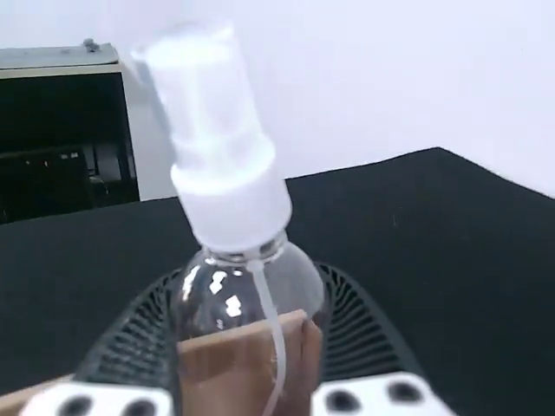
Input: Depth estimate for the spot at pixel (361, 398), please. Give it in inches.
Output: 3.0
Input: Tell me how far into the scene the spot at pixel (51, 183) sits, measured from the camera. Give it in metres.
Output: 1.624
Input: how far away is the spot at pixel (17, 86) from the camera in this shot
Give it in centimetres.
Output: 153.1
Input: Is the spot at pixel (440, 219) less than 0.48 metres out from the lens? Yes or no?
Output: Yes
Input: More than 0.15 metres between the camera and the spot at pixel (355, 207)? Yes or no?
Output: Yes
